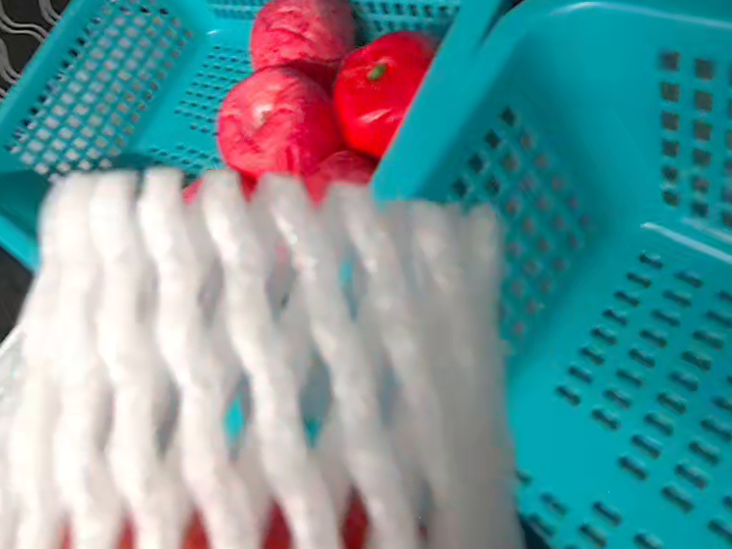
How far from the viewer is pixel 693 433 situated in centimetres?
27.3

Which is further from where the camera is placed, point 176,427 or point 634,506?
point 634,506

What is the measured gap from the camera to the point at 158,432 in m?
0.072

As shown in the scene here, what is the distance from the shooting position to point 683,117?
251 mm

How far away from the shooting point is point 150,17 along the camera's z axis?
0.489 m

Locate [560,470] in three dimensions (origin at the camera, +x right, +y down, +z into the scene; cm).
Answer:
(7.1, 6.7, 28.5)

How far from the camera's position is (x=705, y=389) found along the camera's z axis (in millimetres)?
277

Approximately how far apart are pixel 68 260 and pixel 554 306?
25.5 cm

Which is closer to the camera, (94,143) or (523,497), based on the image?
(523,497)

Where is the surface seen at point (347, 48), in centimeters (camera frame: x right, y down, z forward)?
(-1.2, -13.1, 39.1)

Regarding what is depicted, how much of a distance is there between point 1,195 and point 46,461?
1.390 ft

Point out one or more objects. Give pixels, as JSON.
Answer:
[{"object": "white diamond-mesh foam net", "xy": [251, 386]}]

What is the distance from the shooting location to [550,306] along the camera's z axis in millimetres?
304

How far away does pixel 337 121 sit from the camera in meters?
0.346

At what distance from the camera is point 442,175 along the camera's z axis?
0.801 feet

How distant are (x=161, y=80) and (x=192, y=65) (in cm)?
3.0

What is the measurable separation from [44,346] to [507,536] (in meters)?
0.057

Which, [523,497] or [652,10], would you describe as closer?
[652,10]
